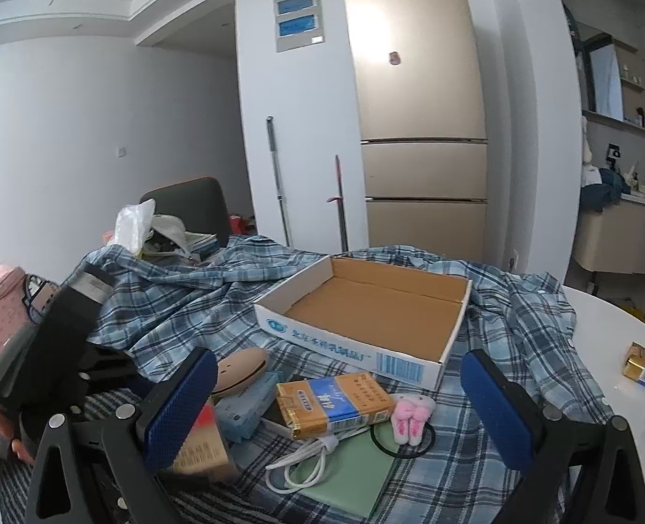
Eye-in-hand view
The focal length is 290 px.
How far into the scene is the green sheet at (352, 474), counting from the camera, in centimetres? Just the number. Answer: 17.4
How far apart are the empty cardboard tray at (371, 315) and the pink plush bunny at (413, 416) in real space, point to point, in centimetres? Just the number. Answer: 19.1
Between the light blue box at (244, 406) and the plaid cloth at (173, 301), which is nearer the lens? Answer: light blue box
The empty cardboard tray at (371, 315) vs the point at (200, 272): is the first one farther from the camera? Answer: no
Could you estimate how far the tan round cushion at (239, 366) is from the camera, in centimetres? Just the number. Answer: 26.5
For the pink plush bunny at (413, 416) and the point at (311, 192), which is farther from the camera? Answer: point at (311, 192)
